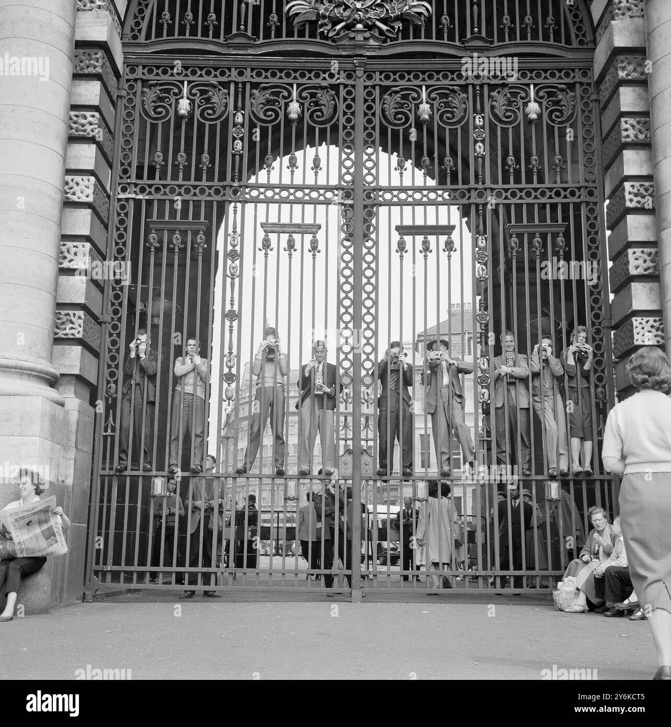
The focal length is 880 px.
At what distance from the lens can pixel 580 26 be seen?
11977 millimetres

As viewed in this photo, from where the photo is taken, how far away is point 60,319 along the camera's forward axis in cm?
1000

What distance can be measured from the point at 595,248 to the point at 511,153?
1.62 metres

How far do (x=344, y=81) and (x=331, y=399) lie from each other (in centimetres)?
419

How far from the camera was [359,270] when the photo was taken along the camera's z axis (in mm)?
11109

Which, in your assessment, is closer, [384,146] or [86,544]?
[86,544]

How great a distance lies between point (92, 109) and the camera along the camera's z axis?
1072 centimetres

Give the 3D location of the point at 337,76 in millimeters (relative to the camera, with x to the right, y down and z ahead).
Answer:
(21, -3809, 11695)

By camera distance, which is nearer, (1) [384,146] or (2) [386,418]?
(2) [386,418]

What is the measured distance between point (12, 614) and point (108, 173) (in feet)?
18.2

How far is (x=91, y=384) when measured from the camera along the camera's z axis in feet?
34.0

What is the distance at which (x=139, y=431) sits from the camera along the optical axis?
12977mm

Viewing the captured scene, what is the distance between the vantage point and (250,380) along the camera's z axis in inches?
406

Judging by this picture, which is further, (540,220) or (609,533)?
(540,220)

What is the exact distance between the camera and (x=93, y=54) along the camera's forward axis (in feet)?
35.4

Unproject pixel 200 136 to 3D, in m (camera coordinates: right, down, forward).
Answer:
(-2.57, -4.31, 16.75)

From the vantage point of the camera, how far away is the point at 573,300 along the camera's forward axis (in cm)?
1093

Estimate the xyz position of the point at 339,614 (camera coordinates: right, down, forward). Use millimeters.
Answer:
(37, 2562, 9016)

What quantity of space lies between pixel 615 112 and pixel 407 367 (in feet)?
13.3

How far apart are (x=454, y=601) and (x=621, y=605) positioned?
2328 mm

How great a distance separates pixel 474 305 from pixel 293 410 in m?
13.1
